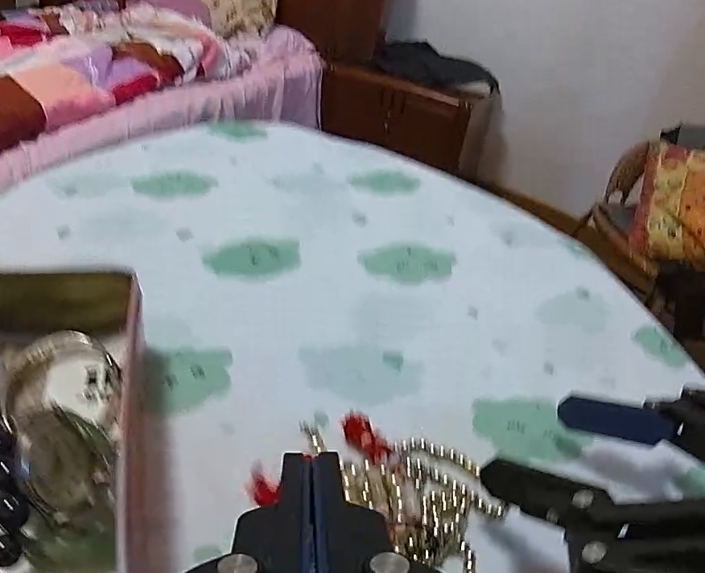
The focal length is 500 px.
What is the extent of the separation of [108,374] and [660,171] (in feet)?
4.14

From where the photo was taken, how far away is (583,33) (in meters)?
1.51

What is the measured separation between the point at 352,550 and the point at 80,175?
40.4 cm

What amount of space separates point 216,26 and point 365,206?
4.794ft

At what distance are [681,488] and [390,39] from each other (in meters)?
1.93

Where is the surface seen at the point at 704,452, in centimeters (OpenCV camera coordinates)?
(15.0, 6.3, 16.1)

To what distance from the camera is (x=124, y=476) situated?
0.13 metres

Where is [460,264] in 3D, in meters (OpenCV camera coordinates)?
(0.079, -0.017, 0.356)

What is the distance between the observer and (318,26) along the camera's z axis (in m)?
1.64

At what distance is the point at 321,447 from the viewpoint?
0.21m

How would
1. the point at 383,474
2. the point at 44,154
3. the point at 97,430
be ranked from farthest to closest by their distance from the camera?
the point at 44,154 → the point at 383,474 → the point at 97,430

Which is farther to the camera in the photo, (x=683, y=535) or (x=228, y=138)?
(x=228, y=138)

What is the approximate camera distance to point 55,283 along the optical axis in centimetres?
21.6

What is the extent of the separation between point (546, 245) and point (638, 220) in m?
0.82

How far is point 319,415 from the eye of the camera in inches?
8.97

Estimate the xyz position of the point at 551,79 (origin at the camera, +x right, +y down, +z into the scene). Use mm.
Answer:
(755, -787, 1644)

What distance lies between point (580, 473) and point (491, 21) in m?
1.83

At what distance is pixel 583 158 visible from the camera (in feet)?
5.70

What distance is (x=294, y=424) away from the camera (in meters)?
0.22

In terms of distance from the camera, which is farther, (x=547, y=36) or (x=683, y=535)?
(x=547, y=36)

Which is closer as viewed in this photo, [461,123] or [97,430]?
[97,430]

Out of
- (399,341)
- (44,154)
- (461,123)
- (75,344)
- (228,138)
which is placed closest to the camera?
(75,344)

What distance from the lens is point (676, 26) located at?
1.34m
